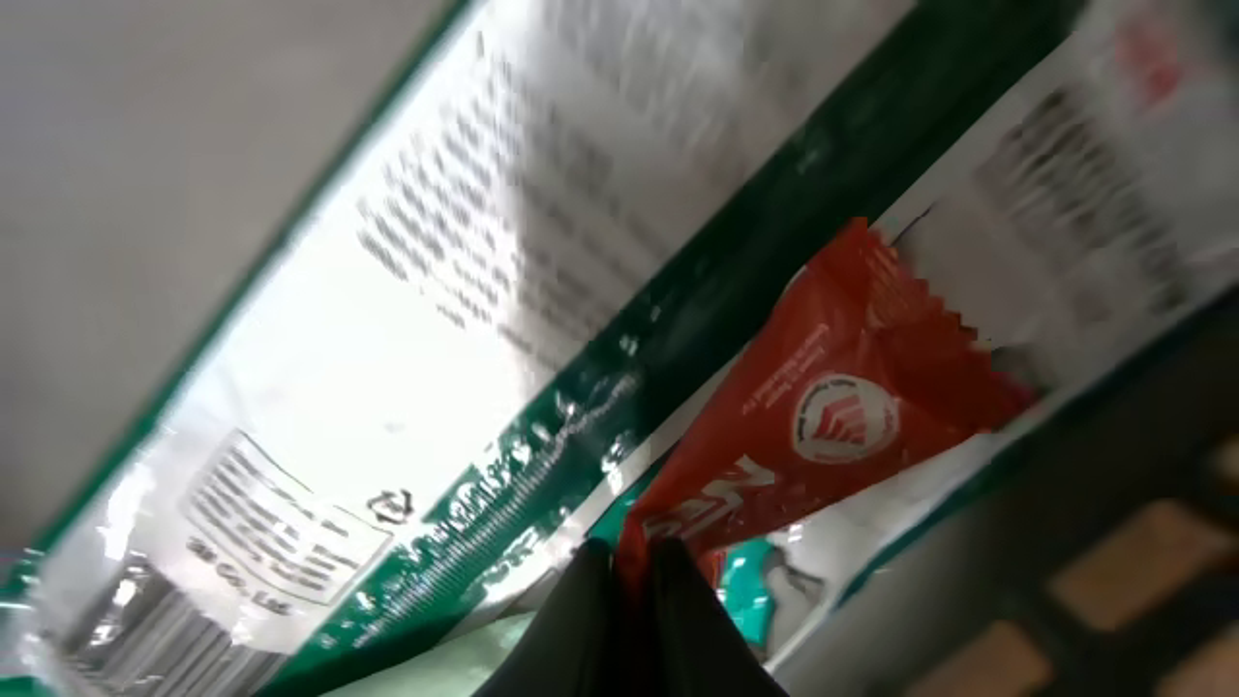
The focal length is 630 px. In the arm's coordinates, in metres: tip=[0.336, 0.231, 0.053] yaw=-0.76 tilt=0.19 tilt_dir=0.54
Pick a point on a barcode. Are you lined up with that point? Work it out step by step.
Barcode: pixel (148, 649)
Going straight down, the gripper lands at: (610, 484)
Error right in the image ~ -0.096 m
Error up in the image ~ -0.038 m
Image right, in the arm's axes = (cos(yaw), sin(yaw)) = (cos(-0.76), sin(-0.76)) = (0.725, -0.689)
Image up, in the arm's axes = (-sin(yaw), cos(yaw)) = (0.689, 0.725)
Move = error right * image right + error up * image up = -0.096 * (0.725, -0.689) + (-0.038) * (0.689, 0.725) = (-0.096, 0.039) m
New position = tip + move = (0.336, 0.231) + (-0.096, 0.039) = (0.240, 0.270) m
Distance to move = sqrt((-0.096)**2 + 0.039**2) = 0.104 m
Lined up (within 0.02 m)? 0.104 >= 0.02, so no
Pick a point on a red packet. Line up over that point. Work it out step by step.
Red packet: pixel (862, 386)
Going straight down, the gripper lands at: (610, 484)
Error right in the image ~ 0.037 m
Error up in the image ~ 0.028 m
Image right, in the arm's axes = (cos(yaw), sin(yaw)) = (cos(-0.76), sin(-0.76)) = (0.725, -0.689)
Image up, in the arm's axes = (-sin(yaw), cos(yaw)) = (0.689, 0.725)
Move = error right * image right + error up * image up = 0.037 * (0.725, -0.689) + 0.028 * (0.689, 0.725) = (0.046, -0.005) m
New position = tip + move = (0.336, 0.231) + (0.046, -0.005) = (0.382, 0.226) m
Distance to move = sqrt(0.046**2 + (-0.005)**2) = 0.046 m
Lined up before moving (within 0.02 m)? 0.046 >= 0.02, so no
